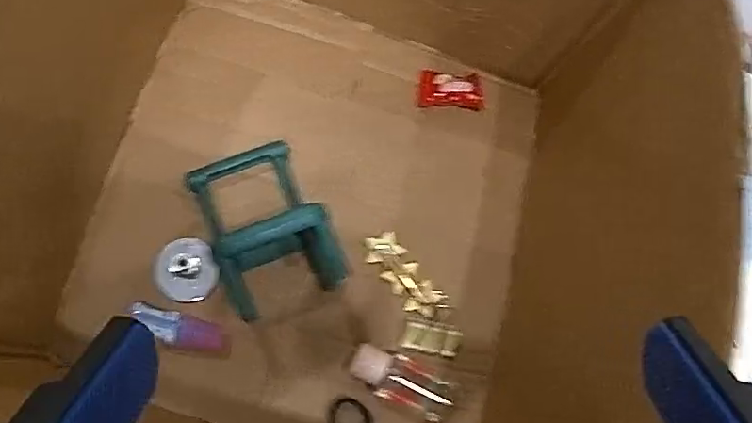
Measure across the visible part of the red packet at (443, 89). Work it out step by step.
Physical size ≈ 4.7 cm
Endpoints: (417, 88), (485, 92)
Apparent size = √((485 - 417)² + (92 - 88)²) = 68 px
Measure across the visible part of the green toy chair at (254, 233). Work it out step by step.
Physical size ≈ 6.0 cm
Endpoints: (211, 250), (324, 208)
Apparent size = √((324 - 211)² + (250 - 208)²) = 121 px
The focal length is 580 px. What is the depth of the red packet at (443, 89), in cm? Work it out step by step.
Depth = focal length · physical size / apparent size = 580 · 4.7 / 68 = 40.1 cm
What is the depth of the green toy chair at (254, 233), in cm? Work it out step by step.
Depth = focal length · physical size / apparent size = 580 · 6.0 / 121 = 28.8 cm
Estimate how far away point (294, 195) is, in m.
0.35
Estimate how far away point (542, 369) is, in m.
0.28
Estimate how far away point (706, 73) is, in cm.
21.4
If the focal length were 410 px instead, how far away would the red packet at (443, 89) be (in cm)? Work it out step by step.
Depth = focal length · physical size / apparent size = 410 · 4.7 / 68 = 28.3 cm
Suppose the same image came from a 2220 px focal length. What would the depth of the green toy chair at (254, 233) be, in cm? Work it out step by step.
Depth = focal length · physical size / apparent size = 2220 · 6.0 / 121 = 110.1 cm
